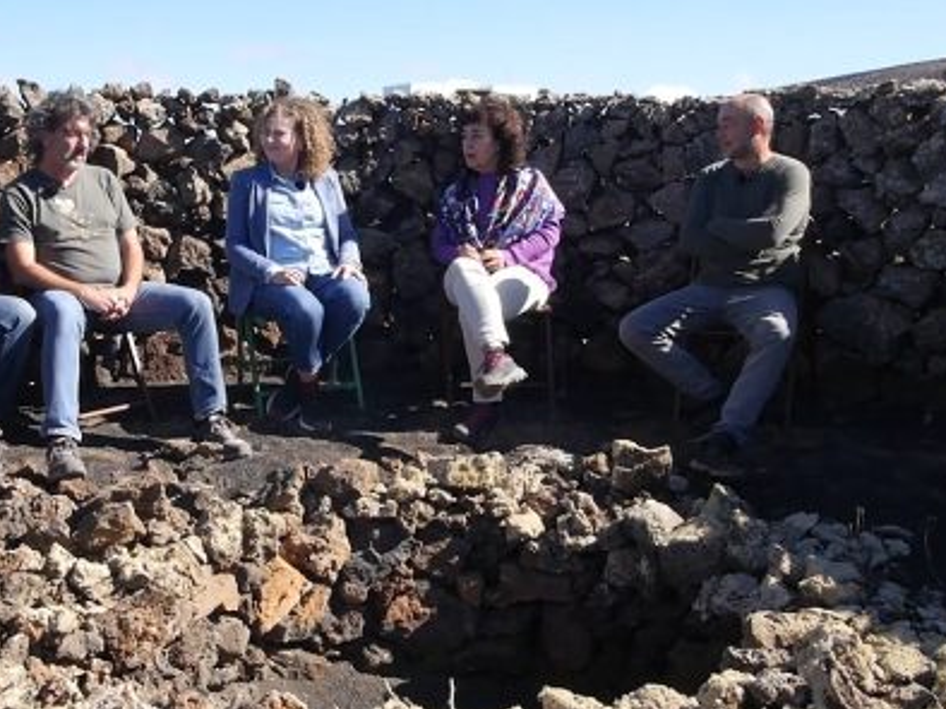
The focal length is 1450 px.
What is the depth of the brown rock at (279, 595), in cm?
636.3
